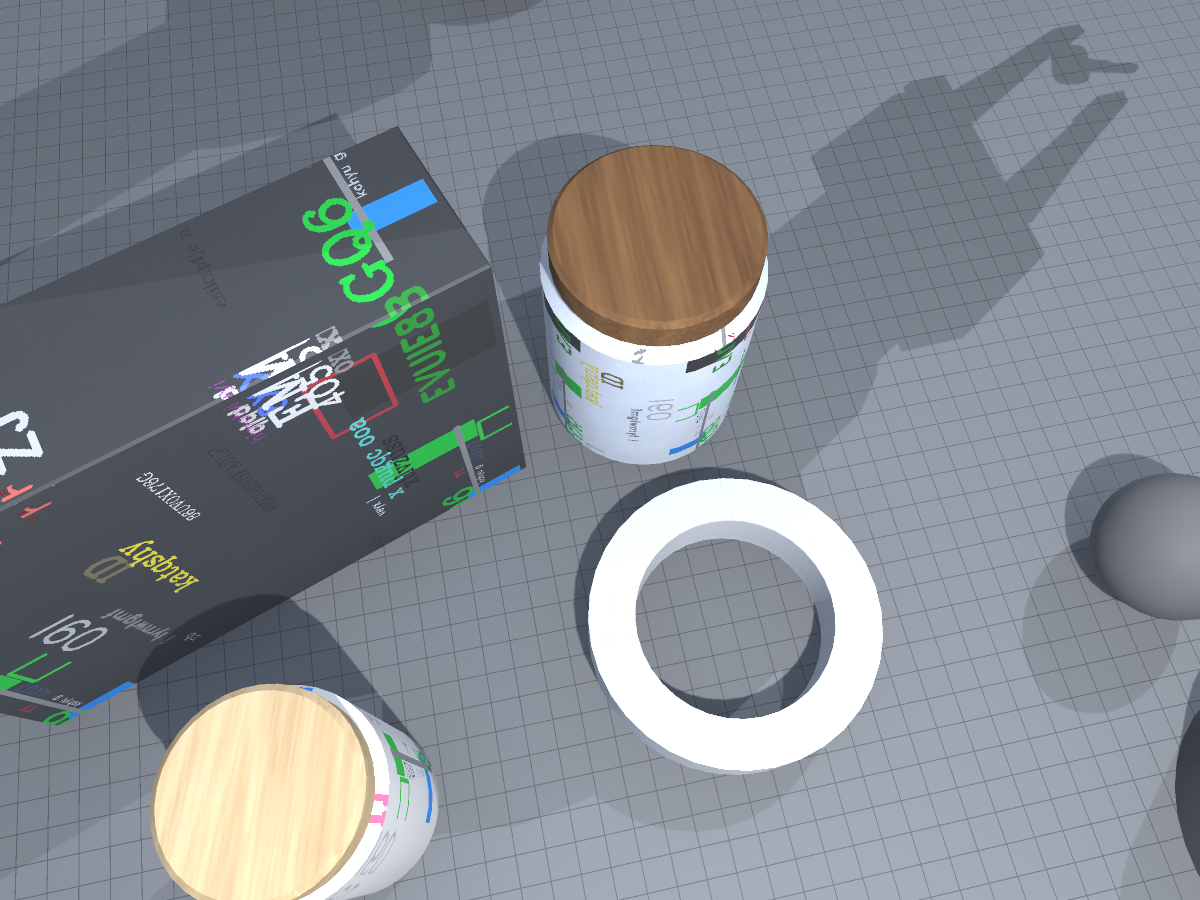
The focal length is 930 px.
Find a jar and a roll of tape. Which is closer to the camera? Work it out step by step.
Jar: at (290, 799), depth ≈ 23.9 cm
Roll of tape: at (821, 575), depth ≈ 36.0 cm
Comparison: 23.9 < 36.0
Closer to the camera: jar
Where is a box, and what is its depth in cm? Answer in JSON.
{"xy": [238, 419], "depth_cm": 25.5}
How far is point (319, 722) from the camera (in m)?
0.247
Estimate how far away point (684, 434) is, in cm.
37.5
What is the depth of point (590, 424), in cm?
37.4
